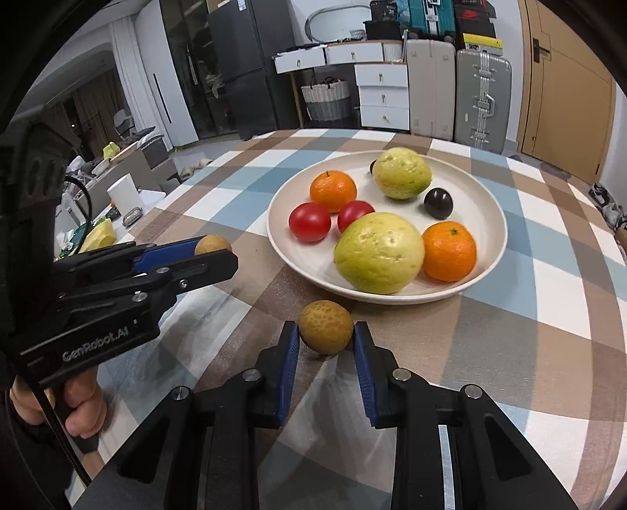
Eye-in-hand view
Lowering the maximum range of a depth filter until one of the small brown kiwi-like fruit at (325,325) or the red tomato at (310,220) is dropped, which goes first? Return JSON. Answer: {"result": "the red tomato"}
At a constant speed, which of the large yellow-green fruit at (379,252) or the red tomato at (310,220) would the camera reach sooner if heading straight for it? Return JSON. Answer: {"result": "the large yellow-green fruit"}
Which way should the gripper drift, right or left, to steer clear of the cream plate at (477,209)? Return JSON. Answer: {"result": "left"}
